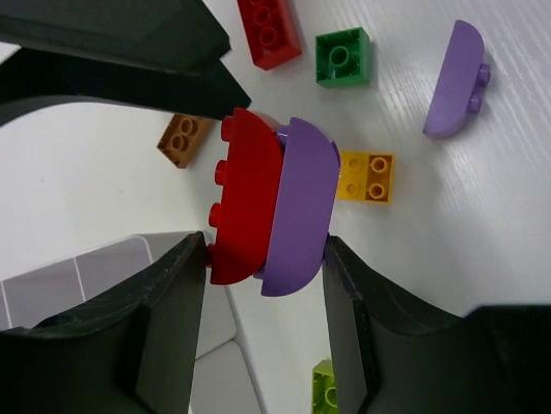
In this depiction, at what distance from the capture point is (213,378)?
11.26 inches

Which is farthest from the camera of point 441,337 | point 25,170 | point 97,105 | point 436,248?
point 25,170

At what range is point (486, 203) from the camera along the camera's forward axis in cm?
23.8

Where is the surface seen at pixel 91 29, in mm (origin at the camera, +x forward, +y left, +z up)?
(86, 39, 38)

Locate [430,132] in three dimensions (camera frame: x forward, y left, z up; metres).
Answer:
(0.225, -0.087, 0.042)

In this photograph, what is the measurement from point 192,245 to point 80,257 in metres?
0.183

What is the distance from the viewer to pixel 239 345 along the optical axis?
0.326m

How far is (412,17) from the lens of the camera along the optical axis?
0.836 ft

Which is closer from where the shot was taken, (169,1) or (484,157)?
(169,1)

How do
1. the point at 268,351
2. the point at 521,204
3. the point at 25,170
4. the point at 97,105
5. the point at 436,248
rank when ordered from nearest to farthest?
1. the point at 521,204
2. the point at 436,248
3. the point at 268,351
4. the point at 97,105
5. the point at 25,170

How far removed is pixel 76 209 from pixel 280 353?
0.259 meters

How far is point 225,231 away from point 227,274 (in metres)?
0.015

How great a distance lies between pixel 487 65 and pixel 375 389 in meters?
0.204

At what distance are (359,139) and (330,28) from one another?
8.2 cm

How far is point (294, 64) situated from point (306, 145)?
18.4cm

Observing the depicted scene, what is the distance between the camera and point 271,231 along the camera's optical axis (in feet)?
0.453

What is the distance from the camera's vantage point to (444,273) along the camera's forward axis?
251 millimetres

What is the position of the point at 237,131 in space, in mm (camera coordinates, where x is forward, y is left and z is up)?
(134, 13, 25)

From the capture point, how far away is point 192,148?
333mm

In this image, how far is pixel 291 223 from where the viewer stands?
0.137 m

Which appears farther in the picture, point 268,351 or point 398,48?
point 268,351

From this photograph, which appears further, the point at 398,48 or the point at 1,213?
the point at 1,213

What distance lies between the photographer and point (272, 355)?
1.024 feet
